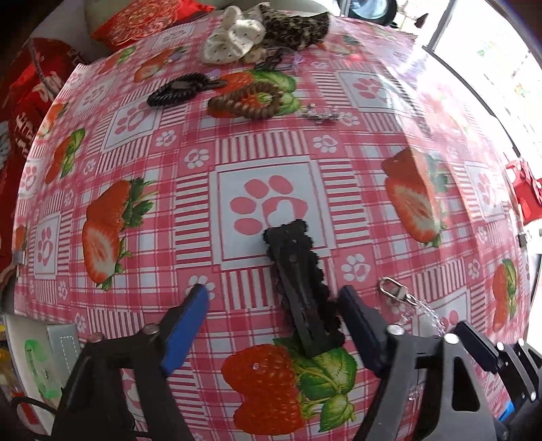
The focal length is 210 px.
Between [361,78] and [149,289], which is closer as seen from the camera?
[149,289]

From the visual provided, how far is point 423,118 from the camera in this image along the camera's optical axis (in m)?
0.160

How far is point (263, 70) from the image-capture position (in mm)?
170

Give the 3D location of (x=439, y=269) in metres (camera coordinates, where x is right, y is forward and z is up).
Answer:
(0.127, 0.121, -0.028)

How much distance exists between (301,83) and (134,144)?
16.7 centimetres

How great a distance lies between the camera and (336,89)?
6.45 inches

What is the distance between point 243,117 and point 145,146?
3.47 inches

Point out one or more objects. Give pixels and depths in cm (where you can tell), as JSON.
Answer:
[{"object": "black scalloped fabric hair clip", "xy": [301, 287], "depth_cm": 11.5}, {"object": "white box", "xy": [20, 367]}]

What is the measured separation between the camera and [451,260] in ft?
0.403

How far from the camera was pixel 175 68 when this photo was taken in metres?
0.177

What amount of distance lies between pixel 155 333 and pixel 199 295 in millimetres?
33

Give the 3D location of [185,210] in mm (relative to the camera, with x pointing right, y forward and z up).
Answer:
(-59, 131, 14)

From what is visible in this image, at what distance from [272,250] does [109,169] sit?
0.165 metres

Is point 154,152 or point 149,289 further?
point 154,152

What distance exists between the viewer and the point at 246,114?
0.140 m

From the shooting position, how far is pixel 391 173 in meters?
0.140

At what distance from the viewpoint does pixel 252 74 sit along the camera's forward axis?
0.168m

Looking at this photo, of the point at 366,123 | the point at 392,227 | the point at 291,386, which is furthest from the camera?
the point at 366,123
